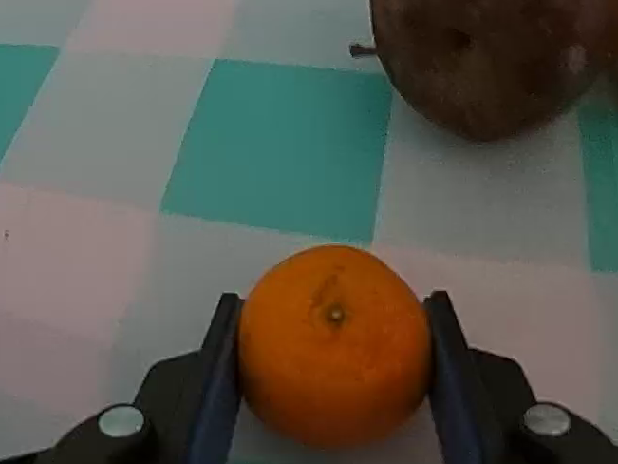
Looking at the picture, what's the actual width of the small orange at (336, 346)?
About 3.3 cm.

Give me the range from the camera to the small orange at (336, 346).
About 9.2 cm.

